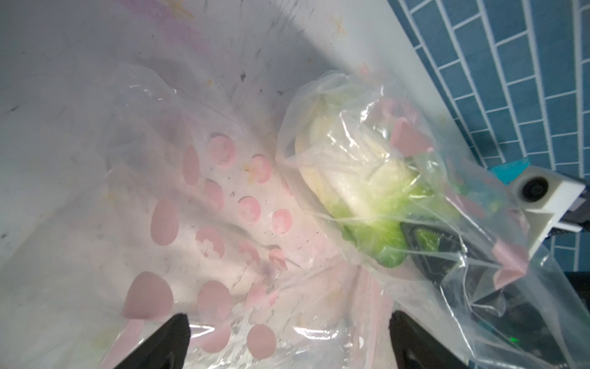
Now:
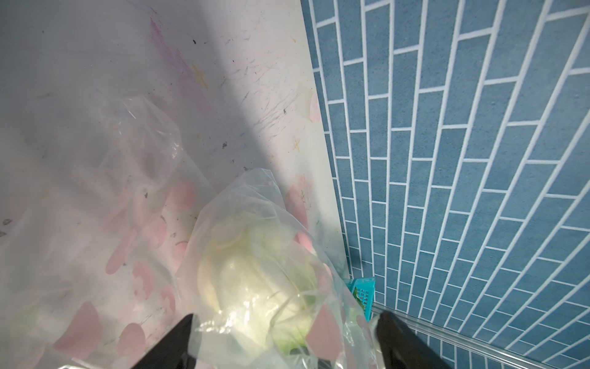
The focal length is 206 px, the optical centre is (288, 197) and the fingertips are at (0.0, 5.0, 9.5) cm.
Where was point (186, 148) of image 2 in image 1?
[202, 100]
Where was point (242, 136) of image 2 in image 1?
[259, 54]
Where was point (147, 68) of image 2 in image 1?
[119, 32]
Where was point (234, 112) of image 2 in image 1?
[237, 28]
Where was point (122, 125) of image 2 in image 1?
[131, 106]
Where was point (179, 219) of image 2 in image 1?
[231, 177]
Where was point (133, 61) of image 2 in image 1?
[105, 32]
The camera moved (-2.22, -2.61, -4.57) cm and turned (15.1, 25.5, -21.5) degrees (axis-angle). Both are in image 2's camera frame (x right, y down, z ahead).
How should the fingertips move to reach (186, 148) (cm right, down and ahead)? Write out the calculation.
Match in image 1: (202, 100)
Lens distortion: small
Without the rotation = (202, 100) rotated by (-15.1, -25.5, 21.5) degrees = (129, 96)
Shift in x = 129 - 186 = -57 px
Pixels from centre = 129 - 288 = -159 px
Depth = (focal length · move right - pixels from centre · move ahead) / shift = (206 · (-2.22) - (-159) · (-4.57)) / (-57) = (-457.32 - 726.63) / (-57) = -1183.95 / (-57) = 20.8 cm
Right of the camera ≈ -10.2 cm
Down from the camera ≈ -4.6 cm
From the fingertips = (right, down, depth) - fingertips = (-10.2, -4.6, 20.8) - (0.0, 5.0, 9.5) = (-10.2, -9.6, 11.3) cm
Between the fingers? no
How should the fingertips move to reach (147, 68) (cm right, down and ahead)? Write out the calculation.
Match in image 1: (119, 32)
Lens distortion: small
Without the rotation = (119, 32) rotated by (-15.1, -25.5, 21.5) degrees = (61, -23)
Shift in y = -23 - 68 = -91 px
Pixels from centre = -23 - 197 = -220 px
Depth = (focal length · move down - pixels from centre · move ahead) / shift = (206 · (-2.61) - (-220) · (-4.57)) / (-91) = (-537.66 - 1005.4) / (-91) = -1543.06 / (-91) = 17.0 cm
Right of the camera ≈ -11.6 cm
Down from the camera ≈ -10.0 cm
From the fingertips = (right, down, depth) - fingertips = (-11.6, -10.0, 17.0) - (0.0, 5.0, 9.5) = (-11.6, -15.0, 7.5) cm
Between the fingers? no
